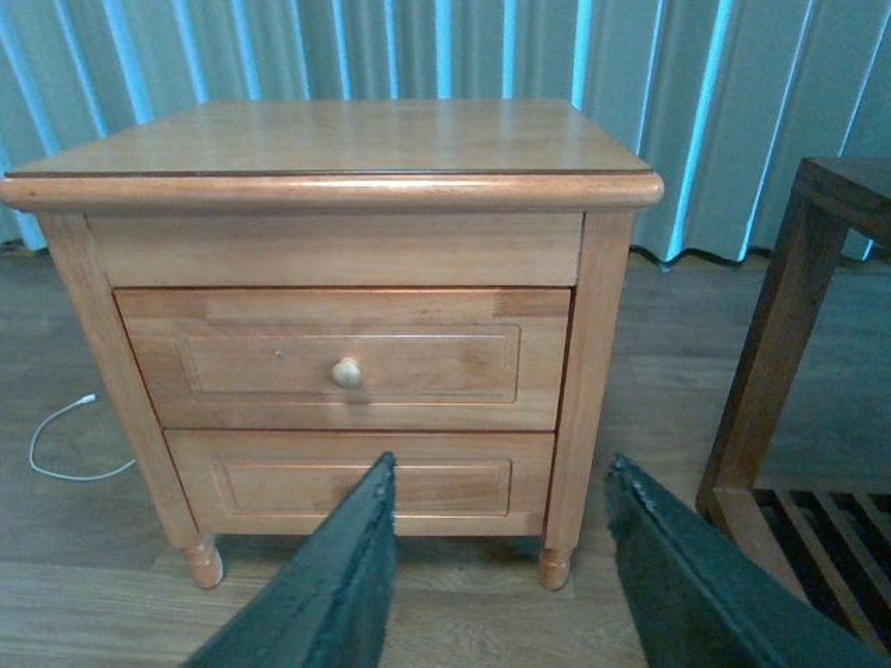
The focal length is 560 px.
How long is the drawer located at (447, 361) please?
Around 37.7 cm

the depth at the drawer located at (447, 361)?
Around 48.6 cm

